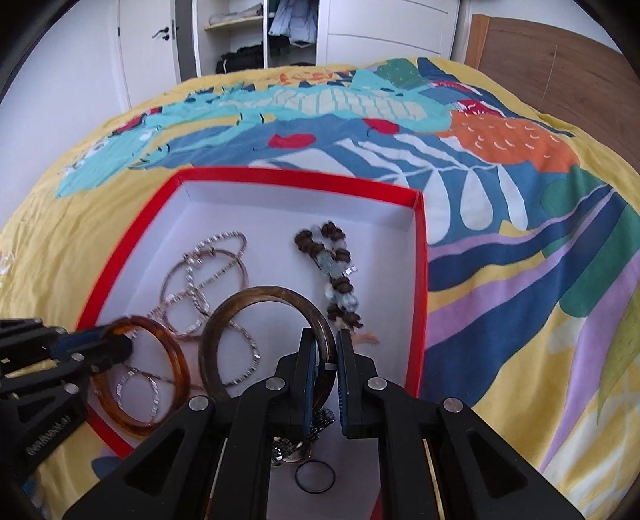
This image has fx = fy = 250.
Tell me the distance from the viewpoint to point <413, 234>. A rough figure will do.
Answer: 16 cm.
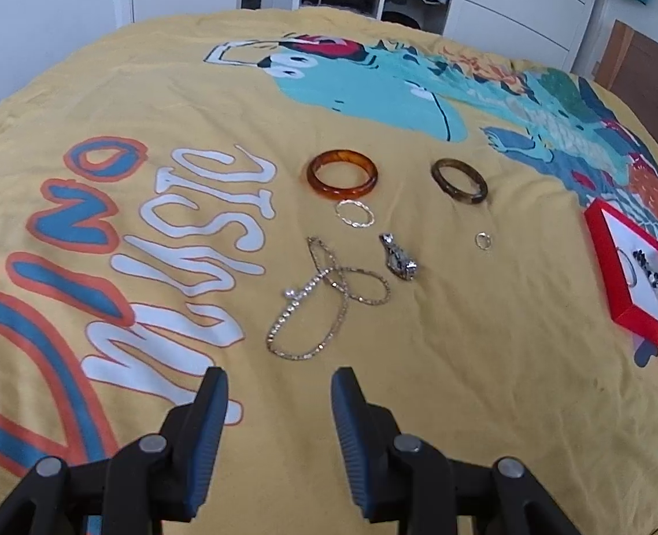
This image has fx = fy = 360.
Tell me the distance from the viewpoint to the metal pendant at <398, 256>. A rough figure will do.
Answer: 32 cm.
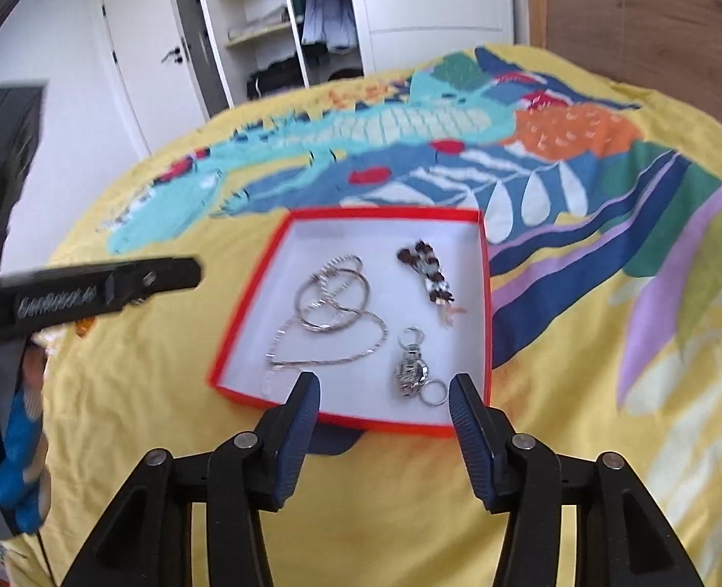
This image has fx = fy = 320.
Tell me the distance from the viewpoint to point <352, 241>. A rough figure will do.
Answer: 34 cm.
